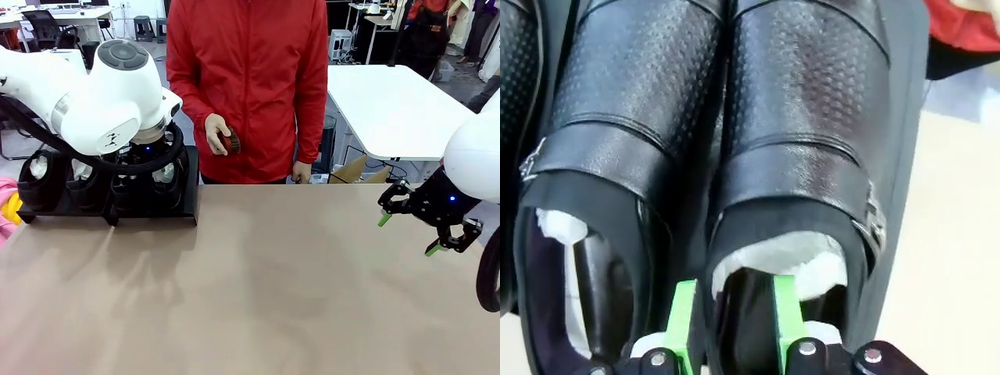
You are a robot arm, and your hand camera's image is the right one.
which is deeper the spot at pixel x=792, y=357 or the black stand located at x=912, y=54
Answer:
black stand located at x=912, y=54
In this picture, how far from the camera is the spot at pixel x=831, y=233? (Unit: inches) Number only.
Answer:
5.2
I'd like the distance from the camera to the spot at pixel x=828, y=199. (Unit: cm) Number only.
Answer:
13.6
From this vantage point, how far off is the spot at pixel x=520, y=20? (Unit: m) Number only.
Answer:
0.198
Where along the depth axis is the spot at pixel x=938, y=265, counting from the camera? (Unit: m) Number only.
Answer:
0.311
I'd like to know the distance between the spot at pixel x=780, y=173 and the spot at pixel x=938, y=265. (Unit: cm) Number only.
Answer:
23.8
